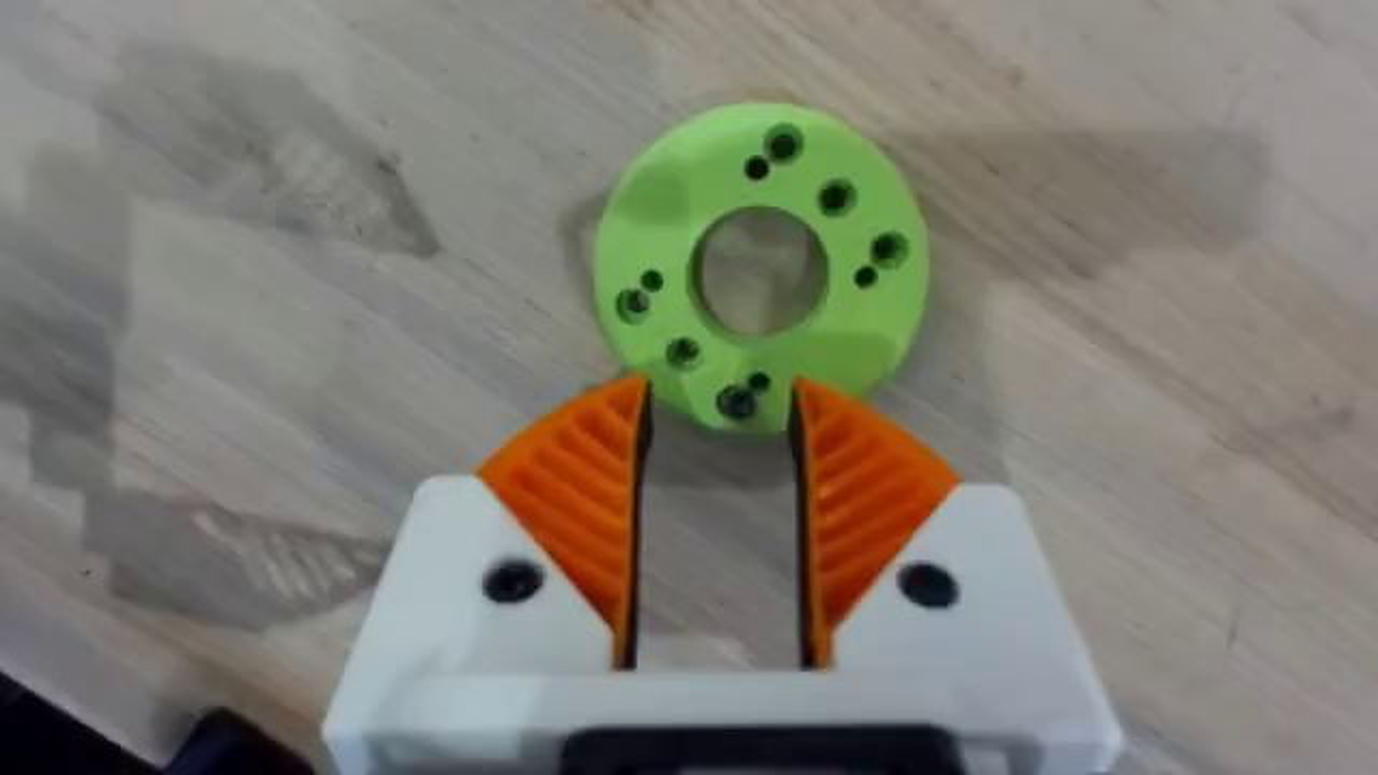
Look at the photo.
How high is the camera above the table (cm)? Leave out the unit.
23.3
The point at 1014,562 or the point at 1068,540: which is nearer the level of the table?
point at 1068,540
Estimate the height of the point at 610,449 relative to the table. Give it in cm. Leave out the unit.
9.9
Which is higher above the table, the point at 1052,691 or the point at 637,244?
point at 1052,691
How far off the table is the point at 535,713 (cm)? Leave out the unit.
15.3
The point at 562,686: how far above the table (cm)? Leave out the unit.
15.0
